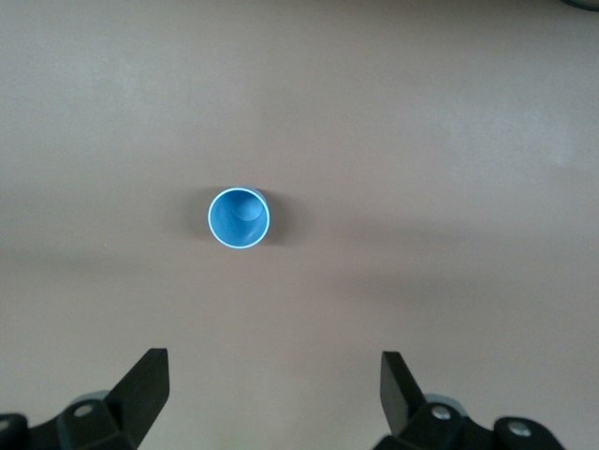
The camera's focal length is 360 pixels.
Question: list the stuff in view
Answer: A blue cup, two black gripper fingers, and the edge of a dark rounded object in the top right corner.

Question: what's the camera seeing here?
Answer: A blue cup stands on a plain greyish surface, with two black gripper fingers reaching in from the bottom of the view.

Question: What is the two-direction offset between the gripper axis and the cup located at [238, 218]? Reply in plain English.
Answer: Pointing the fingers straight at the cup located at [238, 218] calls for a shift of 8.3 centimetres to the left and 2.6 centimetres up.

Question: Range to the cup located at [238, 218]? Reply in plain English.
Answer: The camera is separated from the cup located at [238, 218] by 55.5 centimetres.

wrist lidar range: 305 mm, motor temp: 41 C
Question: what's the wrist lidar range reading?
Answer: 305 mm

